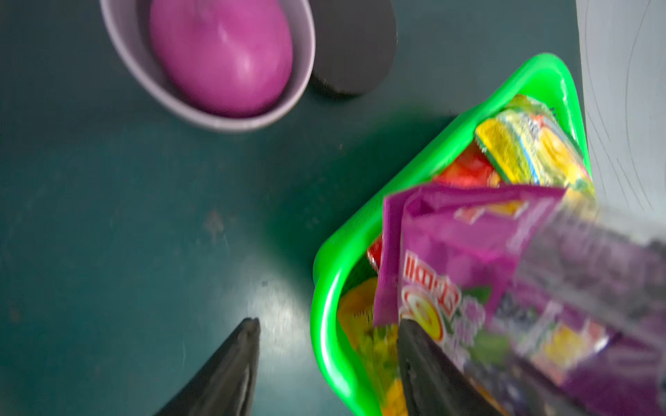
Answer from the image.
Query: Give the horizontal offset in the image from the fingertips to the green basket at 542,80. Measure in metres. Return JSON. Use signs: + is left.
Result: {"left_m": -0.225}
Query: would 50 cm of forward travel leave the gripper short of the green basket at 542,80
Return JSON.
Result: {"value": false}
